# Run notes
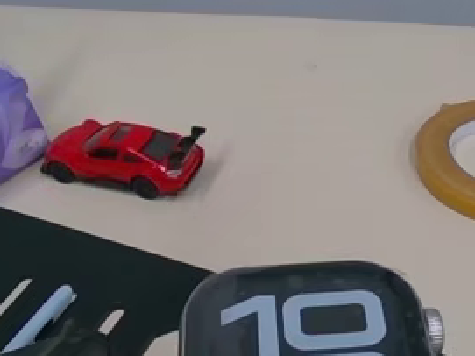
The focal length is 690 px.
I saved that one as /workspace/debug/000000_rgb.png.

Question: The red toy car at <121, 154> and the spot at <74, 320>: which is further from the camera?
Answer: the red toy car at <121, 154>

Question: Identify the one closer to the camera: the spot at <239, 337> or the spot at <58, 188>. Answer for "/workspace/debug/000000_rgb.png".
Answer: the spot at <239, 337>

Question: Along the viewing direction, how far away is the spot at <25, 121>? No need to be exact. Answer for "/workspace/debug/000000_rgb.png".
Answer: approximately 422 mm

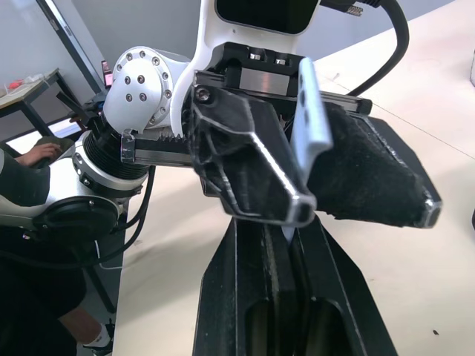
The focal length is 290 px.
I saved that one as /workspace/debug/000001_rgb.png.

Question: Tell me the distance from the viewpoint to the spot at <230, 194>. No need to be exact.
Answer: approximately 65 mm

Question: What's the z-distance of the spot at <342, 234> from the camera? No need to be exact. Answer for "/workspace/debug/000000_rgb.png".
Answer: approximately 374 mm

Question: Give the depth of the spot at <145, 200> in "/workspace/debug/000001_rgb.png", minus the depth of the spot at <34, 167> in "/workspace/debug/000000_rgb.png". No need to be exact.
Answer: -149 mm

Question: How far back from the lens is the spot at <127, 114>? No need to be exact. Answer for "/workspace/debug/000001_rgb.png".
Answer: approximately 201 mm

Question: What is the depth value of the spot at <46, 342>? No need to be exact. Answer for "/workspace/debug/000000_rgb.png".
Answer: approximately 85 mm

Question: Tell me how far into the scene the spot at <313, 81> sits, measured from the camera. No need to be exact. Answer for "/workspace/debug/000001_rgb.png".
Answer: approximately 64 mm

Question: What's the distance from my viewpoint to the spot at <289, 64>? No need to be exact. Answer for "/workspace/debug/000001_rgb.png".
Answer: approximately 116 mm

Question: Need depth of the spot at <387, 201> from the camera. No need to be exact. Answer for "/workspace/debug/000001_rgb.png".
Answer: approximately 64 mm

